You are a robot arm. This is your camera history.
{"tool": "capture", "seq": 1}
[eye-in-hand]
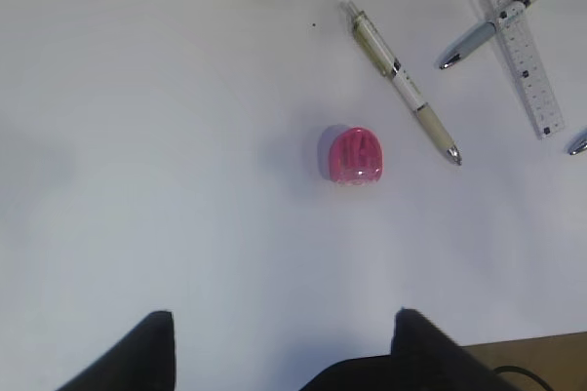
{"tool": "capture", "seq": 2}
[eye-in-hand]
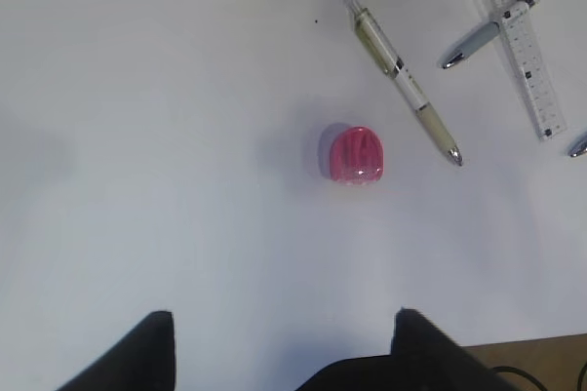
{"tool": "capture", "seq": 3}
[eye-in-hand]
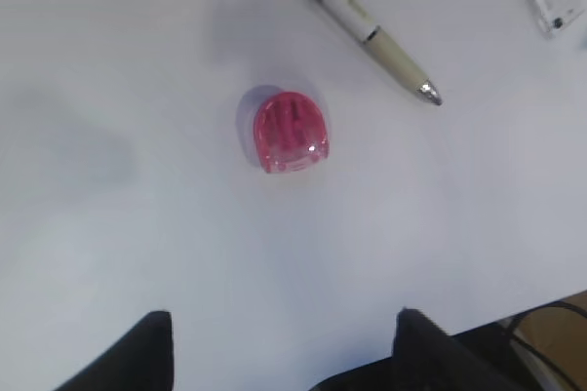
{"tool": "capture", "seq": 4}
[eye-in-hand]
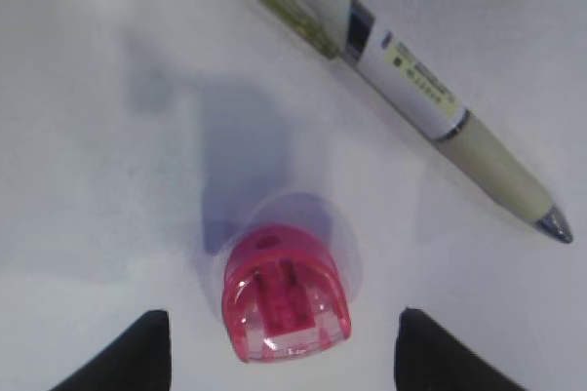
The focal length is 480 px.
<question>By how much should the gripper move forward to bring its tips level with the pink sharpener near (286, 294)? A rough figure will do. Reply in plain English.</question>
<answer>Along the gripper's pointing direction, the pink sharpener near (286, 294) lies ahead of the fingertips by 2 cm.</answer>
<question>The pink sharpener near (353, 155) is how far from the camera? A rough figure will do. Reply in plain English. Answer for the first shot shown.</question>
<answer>The depth at the pink sharpener near (353, 155) is 35 cm.</answer>
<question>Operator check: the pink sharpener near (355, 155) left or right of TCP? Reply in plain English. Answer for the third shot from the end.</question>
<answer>With respect to the fingers, the pink sharpener near (355, 155) is located on the right.</answer>
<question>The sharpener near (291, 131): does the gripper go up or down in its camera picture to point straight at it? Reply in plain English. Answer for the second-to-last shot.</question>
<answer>In the wrist camera image, pointing straight at the sharpener near (291, 131) requires the gripper to move up.</answer>
